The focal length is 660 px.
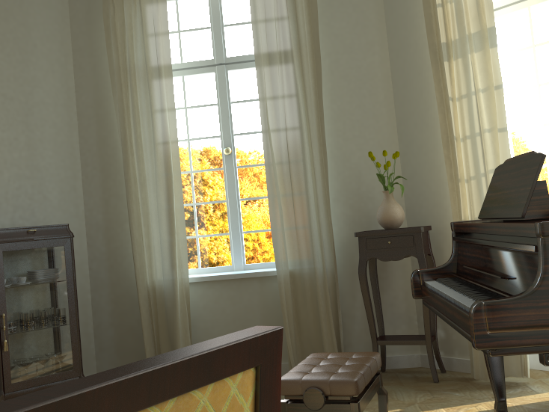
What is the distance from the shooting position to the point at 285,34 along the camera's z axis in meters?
5.34

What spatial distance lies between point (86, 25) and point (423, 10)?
9.31ft

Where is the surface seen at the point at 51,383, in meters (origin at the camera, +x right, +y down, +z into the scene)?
(-1.62, 1.29, 4.78)

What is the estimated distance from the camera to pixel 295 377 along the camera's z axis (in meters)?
2.92

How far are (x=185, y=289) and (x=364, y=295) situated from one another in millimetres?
1443

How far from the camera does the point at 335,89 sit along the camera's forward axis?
18.1 feet

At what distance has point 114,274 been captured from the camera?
5.59 meters

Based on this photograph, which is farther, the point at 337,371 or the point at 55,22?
the point at 55,22

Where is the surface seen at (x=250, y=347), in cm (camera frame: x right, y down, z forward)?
(-3, 18, 84)

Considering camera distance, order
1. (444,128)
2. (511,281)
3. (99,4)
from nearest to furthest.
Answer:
(511,281) < (444,128) < (99,4)

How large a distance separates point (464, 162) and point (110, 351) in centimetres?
324

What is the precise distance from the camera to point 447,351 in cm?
522

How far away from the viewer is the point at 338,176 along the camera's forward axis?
549 cm

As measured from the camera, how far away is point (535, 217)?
265 centimetres

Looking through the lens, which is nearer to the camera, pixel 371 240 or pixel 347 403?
pixel 347 403

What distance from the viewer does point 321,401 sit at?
9.24 ft

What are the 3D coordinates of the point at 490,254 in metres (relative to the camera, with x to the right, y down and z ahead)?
(0.95, 0.21, 2.99)

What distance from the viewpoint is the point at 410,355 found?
5394 millimetres

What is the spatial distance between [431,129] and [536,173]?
261 centimetres

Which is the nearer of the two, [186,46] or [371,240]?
[371,240]

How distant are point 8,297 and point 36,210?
0.96 metres

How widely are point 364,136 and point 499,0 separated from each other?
143 centimetres

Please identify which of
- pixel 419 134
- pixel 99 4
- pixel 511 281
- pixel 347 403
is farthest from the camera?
pixel 99 4
